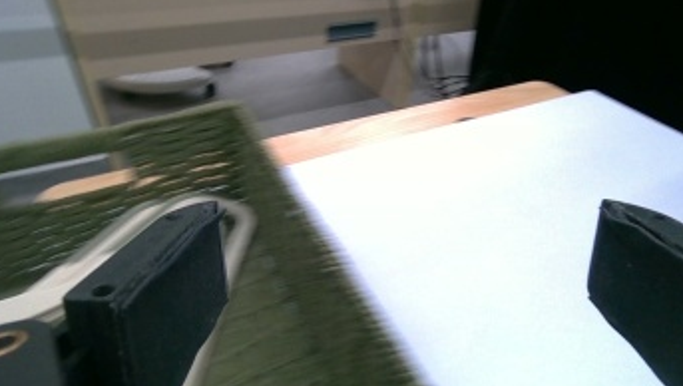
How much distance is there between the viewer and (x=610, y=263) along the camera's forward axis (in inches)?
3.45

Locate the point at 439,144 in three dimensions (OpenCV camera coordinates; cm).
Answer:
(12.5, -6.2, 54.7)

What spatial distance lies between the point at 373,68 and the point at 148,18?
101.8 cm

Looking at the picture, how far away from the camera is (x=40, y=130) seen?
1.275 m

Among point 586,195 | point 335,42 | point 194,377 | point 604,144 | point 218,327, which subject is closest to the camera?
point 194,377

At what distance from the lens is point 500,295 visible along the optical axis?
0.357 meters

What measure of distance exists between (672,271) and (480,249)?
0.338 metres

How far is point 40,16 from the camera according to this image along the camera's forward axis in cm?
112.7

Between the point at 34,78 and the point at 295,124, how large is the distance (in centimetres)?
86.1

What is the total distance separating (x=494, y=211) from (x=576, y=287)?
0.111 metres

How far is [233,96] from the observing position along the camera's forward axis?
193.7 centimetres

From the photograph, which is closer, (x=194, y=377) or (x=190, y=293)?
(x=190, y=293)

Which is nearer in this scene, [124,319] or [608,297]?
[124,319]

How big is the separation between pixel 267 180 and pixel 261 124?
1.503m

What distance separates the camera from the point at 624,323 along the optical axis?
86 millimetres

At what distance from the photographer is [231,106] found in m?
0.348

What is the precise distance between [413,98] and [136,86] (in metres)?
1.161

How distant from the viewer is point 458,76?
6.772 ft

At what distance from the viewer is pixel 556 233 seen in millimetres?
422

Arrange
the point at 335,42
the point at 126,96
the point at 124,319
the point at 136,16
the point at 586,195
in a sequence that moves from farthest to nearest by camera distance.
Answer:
the point at 126,96 → the point at 335,42 → the point at 136,16 → the point at 586,195 → the point at 124,319

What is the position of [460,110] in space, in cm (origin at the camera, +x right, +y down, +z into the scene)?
(18.7, -12.9, 66.7)

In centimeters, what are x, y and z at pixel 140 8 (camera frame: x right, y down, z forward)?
(-57.5, -52.8, 126.5)
